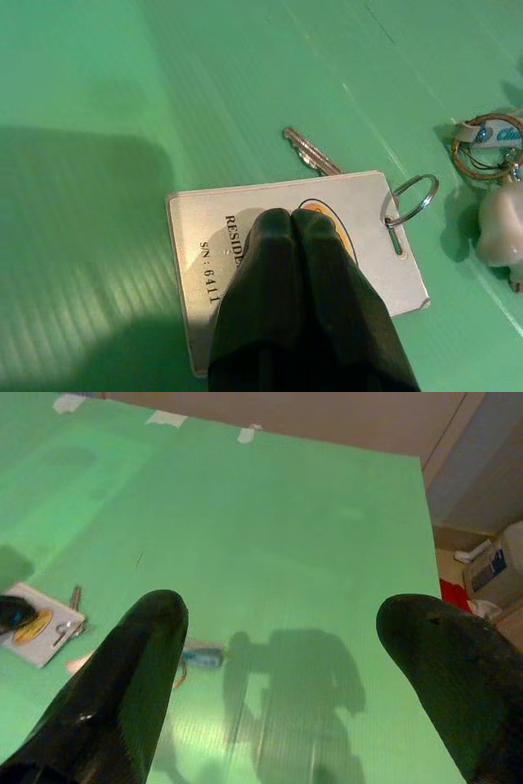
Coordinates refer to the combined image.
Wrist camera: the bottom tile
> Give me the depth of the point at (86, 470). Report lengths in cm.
Around 36.7 centimetres.
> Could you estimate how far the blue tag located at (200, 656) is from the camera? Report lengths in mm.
241 millimetres from the camera.
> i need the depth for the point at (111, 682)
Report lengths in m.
Close to 0.061 metres.
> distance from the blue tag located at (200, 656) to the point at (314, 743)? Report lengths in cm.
They're about 10.0 centimetres apart.
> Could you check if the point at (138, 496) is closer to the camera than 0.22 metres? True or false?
False
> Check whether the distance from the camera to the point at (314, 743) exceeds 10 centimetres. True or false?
True
